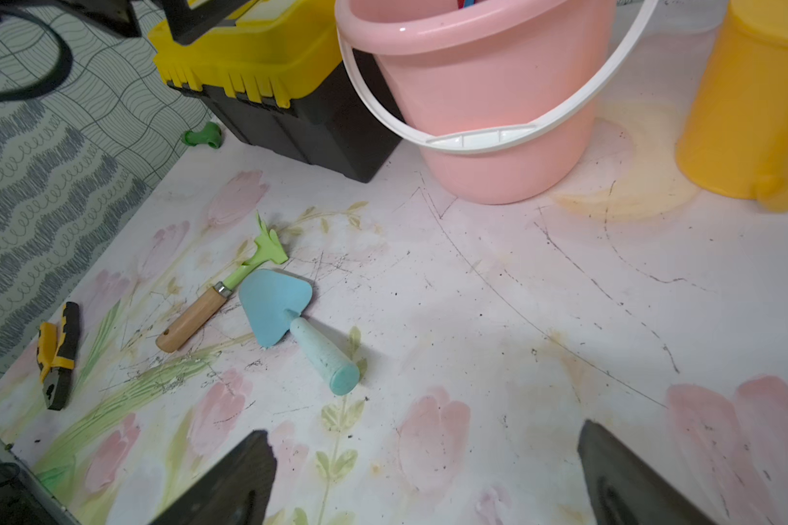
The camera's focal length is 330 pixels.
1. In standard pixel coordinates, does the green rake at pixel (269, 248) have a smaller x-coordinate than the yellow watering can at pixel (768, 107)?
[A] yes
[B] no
A
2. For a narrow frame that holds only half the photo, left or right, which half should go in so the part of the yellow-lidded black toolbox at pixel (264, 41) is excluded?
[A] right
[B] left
A
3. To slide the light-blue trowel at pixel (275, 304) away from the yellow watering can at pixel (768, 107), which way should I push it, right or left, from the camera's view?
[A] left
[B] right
A
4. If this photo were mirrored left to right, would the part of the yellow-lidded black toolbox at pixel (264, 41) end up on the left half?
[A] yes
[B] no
B
